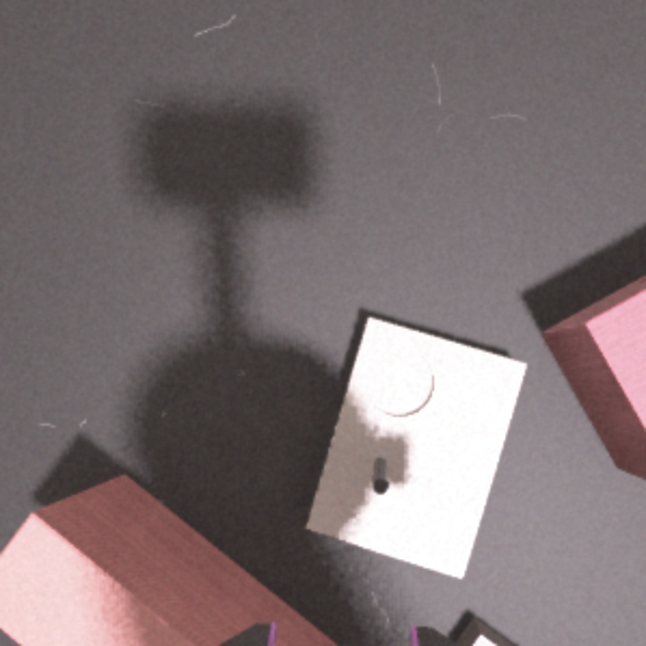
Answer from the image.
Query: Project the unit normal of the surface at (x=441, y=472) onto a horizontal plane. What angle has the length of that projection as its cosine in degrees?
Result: 90°
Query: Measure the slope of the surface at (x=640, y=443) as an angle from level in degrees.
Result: 90°
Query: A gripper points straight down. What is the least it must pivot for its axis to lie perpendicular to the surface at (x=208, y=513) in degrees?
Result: 0°
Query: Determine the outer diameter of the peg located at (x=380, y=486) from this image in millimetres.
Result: 5 mm
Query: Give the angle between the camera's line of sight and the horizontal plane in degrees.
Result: 84°
